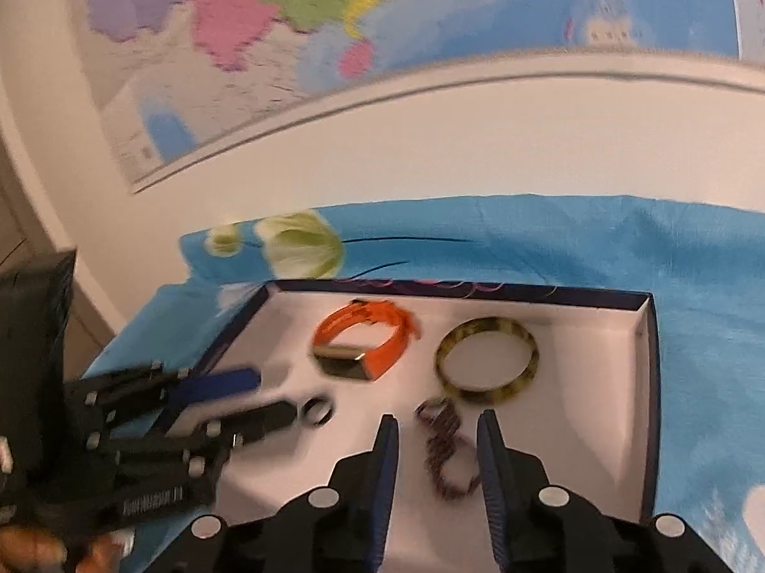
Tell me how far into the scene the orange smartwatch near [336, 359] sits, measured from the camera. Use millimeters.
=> 235 mm
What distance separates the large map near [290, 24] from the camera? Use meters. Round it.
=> 0.23 m
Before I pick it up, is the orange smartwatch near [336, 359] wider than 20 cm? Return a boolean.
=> False
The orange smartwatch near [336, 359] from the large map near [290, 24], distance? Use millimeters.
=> 277 mm
